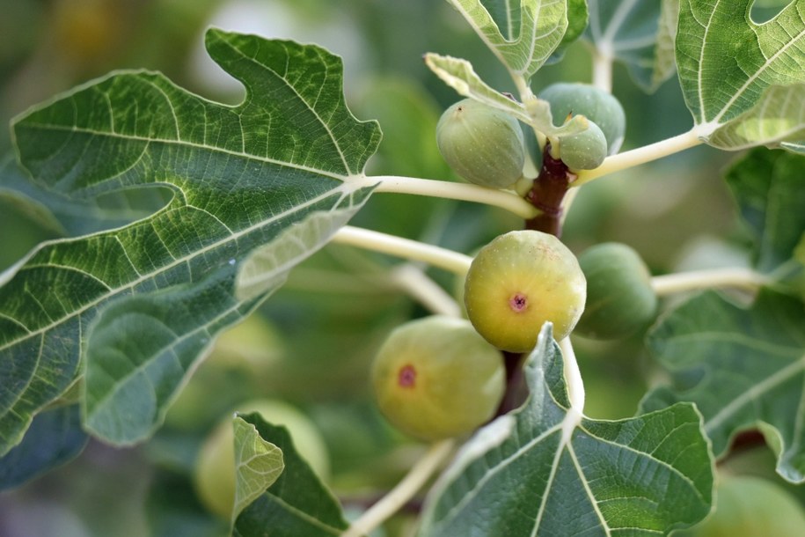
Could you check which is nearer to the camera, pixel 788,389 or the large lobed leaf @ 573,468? large lobed leaf @ 573,468
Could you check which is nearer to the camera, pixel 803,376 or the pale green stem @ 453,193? pale green stem @ 453,193
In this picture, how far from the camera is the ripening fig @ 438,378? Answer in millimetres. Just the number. 399
